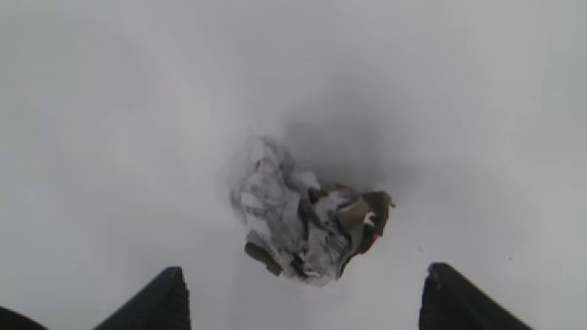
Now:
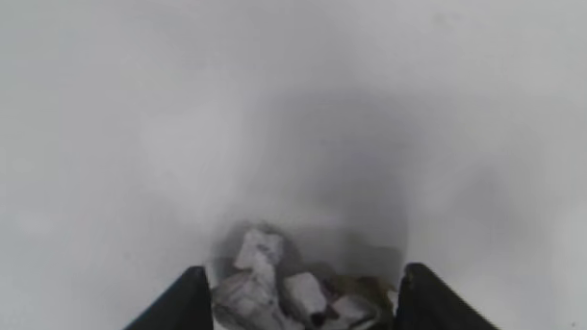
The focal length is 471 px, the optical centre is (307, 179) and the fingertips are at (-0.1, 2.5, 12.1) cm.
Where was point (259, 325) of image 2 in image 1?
[266, 191]
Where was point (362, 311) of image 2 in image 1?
[349, 199]
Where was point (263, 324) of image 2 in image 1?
[269, 190]
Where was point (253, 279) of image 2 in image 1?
[263, 161]
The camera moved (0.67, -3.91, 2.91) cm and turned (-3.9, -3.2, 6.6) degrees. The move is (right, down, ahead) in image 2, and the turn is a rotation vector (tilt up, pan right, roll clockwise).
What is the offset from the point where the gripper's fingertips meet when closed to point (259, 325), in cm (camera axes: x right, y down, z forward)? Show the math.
In image 1: (266, 191)
Lens distortion: small
Without the rotation = (266, 191) rotated by (3.9, 3.2, -6.6) degrees = (292, 162)
Shift in y = 162 - 325 = -163 px
Pixels from centre = 162 - 179 = -17 px
Depth = (focal length × move down - pixels from centre × move ahead) / shift = (471 × (-3.91) - (-17) × 2.91) / (-163) = (-1841.61 - (-49.47)) / (-163) = -1792.14 / (-163) = 11.0 cm
Right of the camera = (x - centre x) × depth / focal length = (259 - 307) × 11.0 / 471 = -1.1 cm
Down from the camera = (y - centre y) × depth / focal length = (325 - 179) × 11.0 / 471 = 3.4 cm
Offset = (right, down, depth) - fingertips = (-1.1, 3.4, 11.0) - (-0.1, 2.5, 12.1) = (-1.0, 0.9, -1.1) cm
If I closed now, would that point be between the fingertips? yes
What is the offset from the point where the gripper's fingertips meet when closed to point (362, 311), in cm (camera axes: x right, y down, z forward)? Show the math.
In image 1: (349, 199)
Lens distortion: small
Without the rotation = (349, 199) rotated by (3.9, 3.2, -6.6) degrees = (376, 161)
Shift in y = 161 - 311 = -150 px
Pixels from centre = 161 - 179 = -18 px
Depth = (focal length × move down - pixels from centre × move ahead) / shift = (471 × (-3.91) - (-18) × 2.91) / (-150) = (-1841.61 - (-52.38)) / (-150) = -1789.23 / (-150) = 11.9 cm
Right of the camera = (x - centre x) × depth / focal length = (362 - 307) × 11.9 / 471 = 1.4 cm
Down from the camera = (y - centre y) × depth / focal length = (311 - 179) × 11.9 / 471 = 3.3 cm
Offset = (right, down, depth) - fingertips = (1.4, 3.3, 11.9) - (-0.1, 2.5, 12.1) = (1.5, 0.8, -0.2) cm
If I closed now, would that point be between the fingertips? yes
